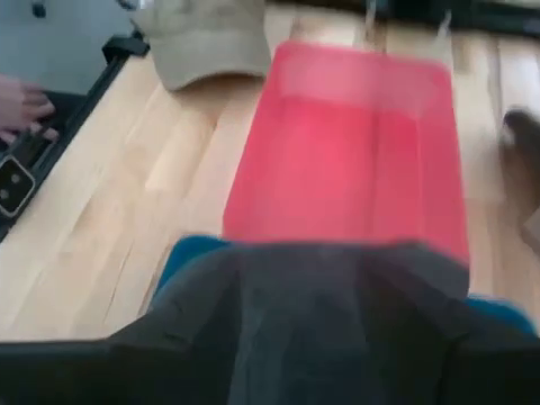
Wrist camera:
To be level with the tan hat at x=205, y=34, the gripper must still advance 39.0 centimeters.
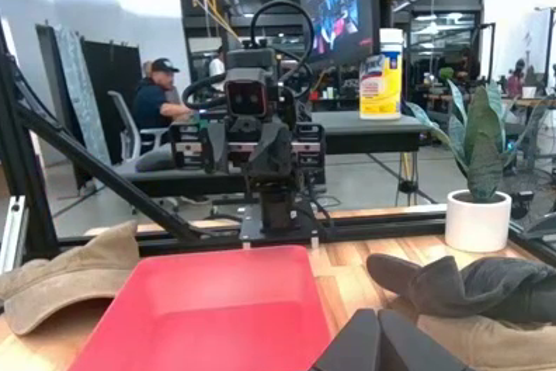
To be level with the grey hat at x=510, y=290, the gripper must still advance 24.9 centimeters.
